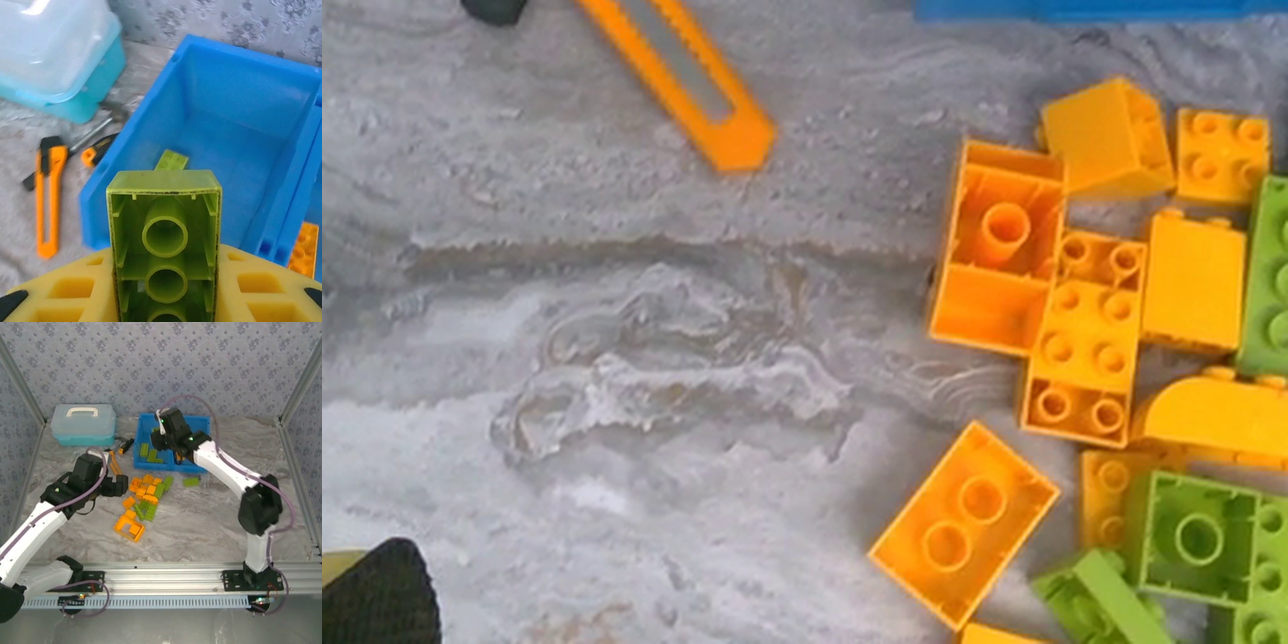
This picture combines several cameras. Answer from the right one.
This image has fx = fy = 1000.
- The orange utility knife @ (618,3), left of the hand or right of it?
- Left.
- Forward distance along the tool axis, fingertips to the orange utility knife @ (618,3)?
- About 25.3 cm.
